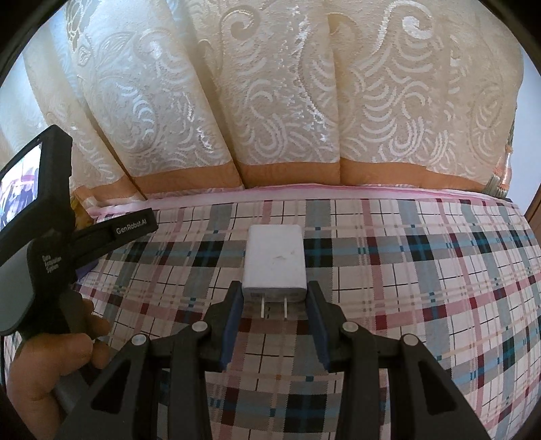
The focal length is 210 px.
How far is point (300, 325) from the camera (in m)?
0.117
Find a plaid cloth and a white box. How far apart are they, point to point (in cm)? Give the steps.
Plaid cloth: pixel (449, 272), depth: about 11.6 cm
White box: pixel (275, 269), depth: about 12.0 cm
Gap across the image: about 13.7 cm
Depth gap = 12.0 - 11.6 = 0.4 cm
Distance = sqrt(gap across the image^2 + depth gap^2) = sqrt(13.7^2 + 0.4^2) = 13.7 cm
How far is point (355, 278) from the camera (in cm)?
13.1
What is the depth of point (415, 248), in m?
0.135
